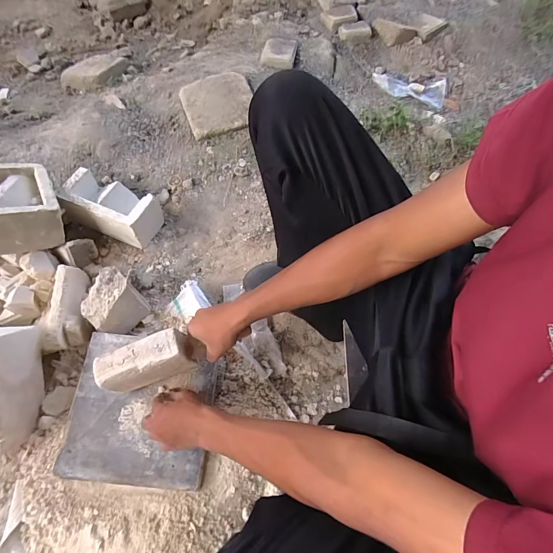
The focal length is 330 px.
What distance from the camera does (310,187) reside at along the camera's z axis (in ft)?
1.418

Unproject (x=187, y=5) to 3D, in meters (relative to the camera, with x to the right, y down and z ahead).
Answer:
(-0.387, -1.179, 1.436)

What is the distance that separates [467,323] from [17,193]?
85.5cm

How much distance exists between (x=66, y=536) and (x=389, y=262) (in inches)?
25.28

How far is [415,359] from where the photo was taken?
0.354m

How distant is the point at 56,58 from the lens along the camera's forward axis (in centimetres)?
138.5

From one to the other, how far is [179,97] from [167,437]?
2.949 ft

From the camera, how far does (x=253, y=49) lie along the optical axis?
114.5 centimetres

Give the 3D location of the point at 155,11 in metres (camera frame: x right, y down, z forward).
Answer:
(-0.554, -1.213, 1.507)

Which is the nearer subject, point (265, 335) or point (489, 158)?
point (489, 158)

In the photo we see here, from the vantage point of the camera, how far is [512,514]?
0.705ft

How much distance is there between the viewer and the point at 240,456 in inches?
16.01

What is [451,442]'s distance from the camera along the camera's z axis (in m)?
0.333

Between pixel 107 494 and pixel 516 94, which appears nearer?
pixel 107 494

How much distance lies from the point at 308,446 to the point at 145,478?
355 millimetres

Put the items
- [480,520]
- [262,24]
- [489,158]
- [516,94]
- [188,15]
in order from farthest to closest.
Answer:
[188,15] > [262,24] > [516,94] > [489,158] > [480,520]

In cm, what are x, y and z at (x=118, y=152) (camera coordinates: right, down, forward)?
(-43.8, -34.3, 91.3)

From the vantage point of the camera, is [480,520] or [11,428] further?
[11,428]

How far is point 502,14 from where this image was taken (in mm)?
1225

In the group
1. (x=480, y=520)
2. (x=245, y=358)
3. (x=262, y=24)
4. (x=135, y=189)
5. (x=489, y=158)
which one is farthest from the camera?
(x=262, y=24)

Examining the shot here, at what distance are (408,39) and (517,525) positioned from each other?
4.705ft

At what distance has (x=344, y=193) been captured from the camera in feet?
1.423

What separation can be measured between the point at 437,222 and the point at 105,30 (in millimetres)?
1803
